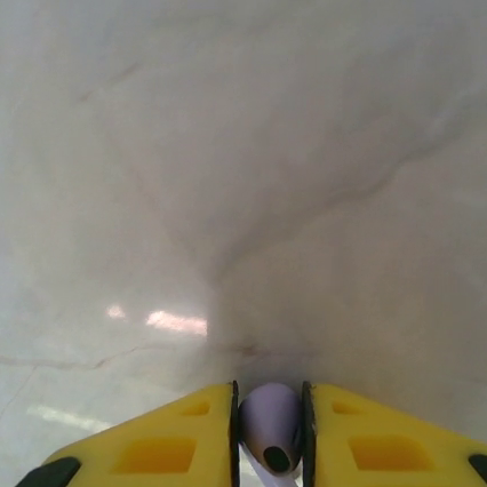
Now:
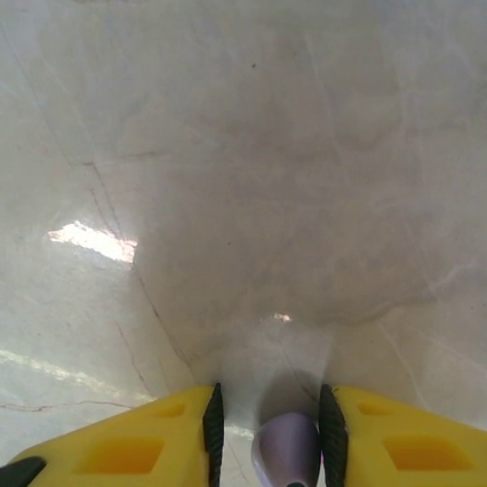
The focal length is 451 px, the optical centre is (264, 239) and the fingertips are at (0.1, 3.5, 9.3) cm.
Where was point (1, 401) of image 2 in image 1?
[68, 362]
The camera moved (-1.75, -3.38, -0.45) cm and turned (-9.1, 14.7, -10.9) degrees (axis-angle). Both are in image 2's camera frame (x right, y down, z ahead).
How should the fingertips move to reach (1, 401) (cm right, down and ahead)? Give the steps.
In image 1: (68, 362)
Lens distortion: small
With the camera's turn undone = (68, 362) rotated by (9.1, -14.7, 10.9) degrees = (-99, 246)
Parallax in y = 246 - 401 = -155 px
Pixels from centre = 246 - 239 = 7 px
Depth = (focal length * move down - pixels from centre * move ahead) / parallax = (451 * (-3.38) - 7 * (-0.45)) / (-155) = (-1524.38 - (-3.15)) / (-155) = -1521.23 / (-155) = 9.8 cm
Right of the camera = (x - centre x) * depth / focal length = (1 - 264) * 9.8 / 451 = -5.7 cm
Down from the camera = (y - centre y) * depth / focal length = (401 - 239) * 9.8 / 451 = 3.5 cm
Offset = (right, down, depth) - fingertips = (-5.7, 3.5, 9.8) - (0.1, 3.5, 9.3) = (-5.8, 0.0, 0.5) cm
Between the fingers? no
